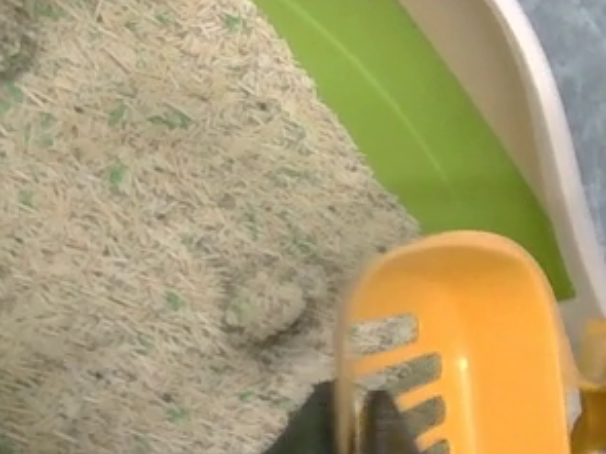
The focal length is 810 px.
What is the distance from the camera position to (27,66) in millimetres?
328

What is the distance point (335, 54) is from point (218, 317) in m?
0.131

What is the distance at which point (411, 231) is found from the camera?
41.4cm

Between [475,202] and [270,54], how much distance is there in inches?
4.66

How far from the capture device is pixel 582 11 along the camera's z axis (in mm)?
523

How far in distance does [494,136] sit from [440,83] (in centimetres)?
3.3

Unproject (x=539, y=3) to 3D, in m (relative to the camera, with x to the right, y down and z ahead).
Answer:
(0.148, -0.140, 0.504)

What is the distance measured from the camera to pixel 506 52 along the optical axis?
0.948ft

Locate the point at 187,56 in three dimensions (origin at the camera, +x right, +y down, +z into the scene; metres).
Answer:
(-0.049, -0.074, 0.369)

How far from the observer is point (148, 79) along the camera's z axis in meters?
0.355

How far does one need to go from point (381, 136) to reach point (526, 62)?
0.377 ft

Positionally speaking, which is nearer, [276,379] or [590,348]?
[590,348]

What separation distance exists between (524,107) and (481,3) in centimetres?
4.3

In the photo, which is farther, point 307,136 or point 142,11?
point 307,136

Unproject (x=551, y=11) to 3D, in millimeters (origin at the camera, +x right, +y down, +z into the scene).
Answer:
(157, -136, 508)

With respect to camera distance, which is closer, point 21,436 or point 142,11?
point 21,436

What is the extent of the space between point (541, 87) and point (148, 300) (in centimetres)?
17.2

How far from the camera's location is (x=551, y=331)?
0.190m

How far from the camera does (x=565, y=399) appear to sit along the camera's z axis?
19.3cm

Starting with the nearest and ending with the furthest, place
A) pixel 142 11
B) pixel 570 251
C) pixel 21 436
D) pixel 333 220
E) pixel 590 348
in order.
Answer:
pixel 590 348 < pixel 21 436 < pixel 570 251 < pixel 142 11 < pixel 333 220

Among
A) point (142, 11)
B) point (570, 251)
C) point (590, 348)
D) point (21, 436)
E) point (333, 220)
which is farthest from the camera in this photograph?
point (333, 220)

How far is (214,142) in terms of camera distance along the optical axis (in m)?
0.366

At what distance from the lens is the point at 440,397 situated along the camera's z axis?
194 millimetres
